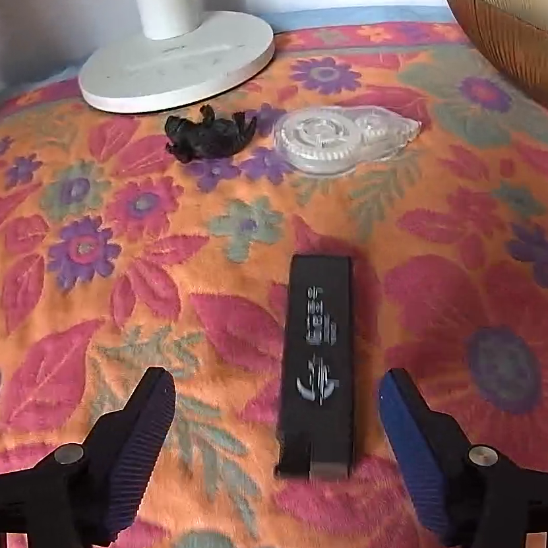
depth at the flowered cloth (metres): 0.182
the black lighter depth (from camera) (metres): 0.127
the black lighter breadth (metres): 0.023
